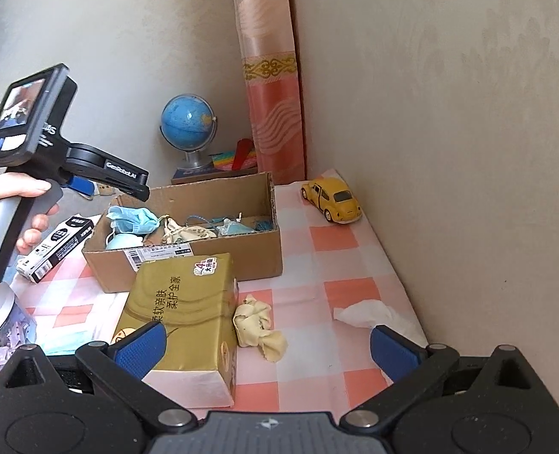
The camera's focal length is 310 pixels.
Distance of the yellow toy car from the lens? No need to be exact. Use a full sentence. The picture puts the yellow toy car at a depth of 17 inches.
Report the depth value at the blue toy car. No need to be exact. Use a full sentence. I can't see the blue toy car here.
How far is it from point 94,87 over to point 181,109? No need to be exact. Use a full sentence. The direct distance between point 94,87 and point 181,109 works out to 19 inches.
